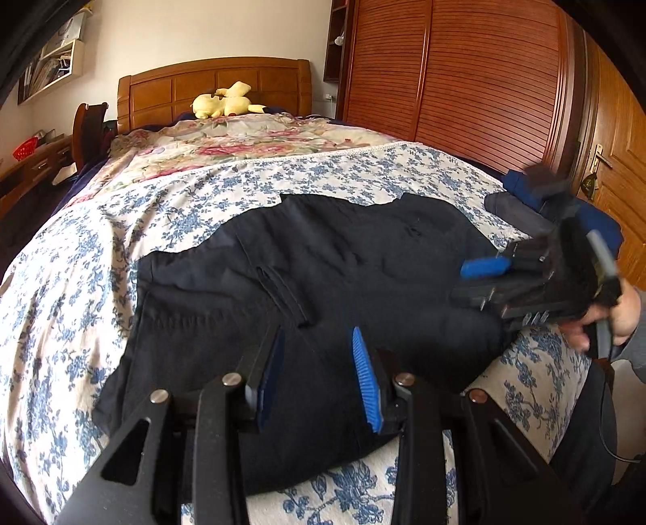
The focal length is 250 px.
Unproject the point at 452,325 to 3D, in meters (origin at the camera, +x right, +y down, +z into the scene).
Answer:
(0.119, 0.051, 0.197)

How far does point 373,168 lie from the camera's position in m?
0.666

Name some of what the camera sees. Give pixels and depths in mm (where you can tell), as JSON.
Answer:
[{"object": "blue-flowered cover", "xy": [101, 263]}, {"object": "desk", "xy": [32, 166]}, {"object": "large black garment", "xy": [363, 263], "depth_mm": 262}, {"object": "yellow plush toy", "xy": [226, 105], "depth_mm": 1245}, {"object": "wooden headboard", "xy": [194, 83], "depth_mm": 1182}, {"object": "slatted wooden wardrobe", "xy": [464, 81], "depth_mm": 690}]

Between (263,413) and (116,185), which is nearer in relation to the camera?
(263,413)

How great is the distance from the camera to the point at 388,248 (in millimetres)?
283

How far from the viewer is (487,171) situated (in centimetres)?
68.3

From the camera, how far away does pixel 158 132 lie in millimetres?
1028

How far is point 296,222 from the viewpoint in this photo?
32.4 cm

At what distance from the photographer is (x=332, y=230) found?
31.2 cm

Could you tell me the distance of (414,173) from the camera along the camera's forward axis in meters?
0.663

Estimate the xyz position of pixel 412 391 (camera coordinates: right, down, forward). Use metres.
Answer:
(0.029, 0.040, 0.069)

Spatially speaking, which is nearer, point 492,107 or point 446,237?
point 446,237

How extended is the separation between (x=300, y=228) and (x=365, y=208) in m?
0.128

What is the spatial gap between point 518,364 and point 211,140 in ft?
4.319

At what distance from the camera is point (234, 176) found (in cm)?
55.0

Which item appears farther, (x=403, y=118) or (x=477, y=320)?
(x=403, y=118)

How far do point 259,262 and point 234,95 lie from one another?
5.276 feet

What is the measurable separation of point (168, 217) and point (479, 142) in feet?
3.567
